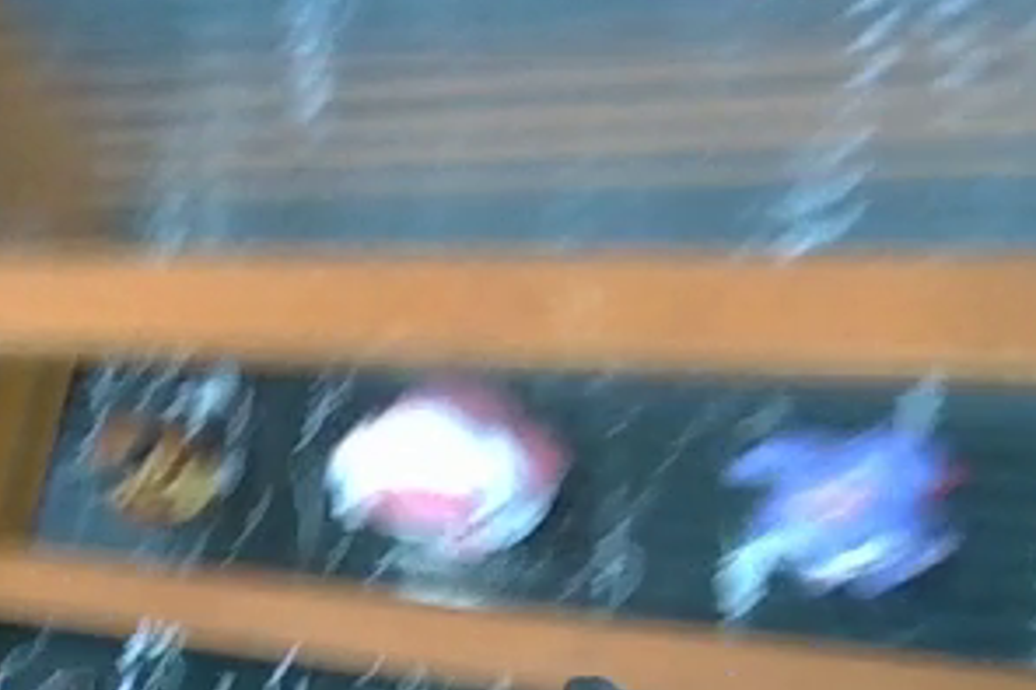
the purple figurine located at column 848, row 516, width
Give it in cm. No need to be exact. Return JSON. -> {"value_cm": 4}
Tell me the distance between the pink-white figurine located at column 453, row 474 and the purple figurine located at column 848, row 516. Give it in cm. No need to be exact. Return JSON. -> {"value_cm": 9}
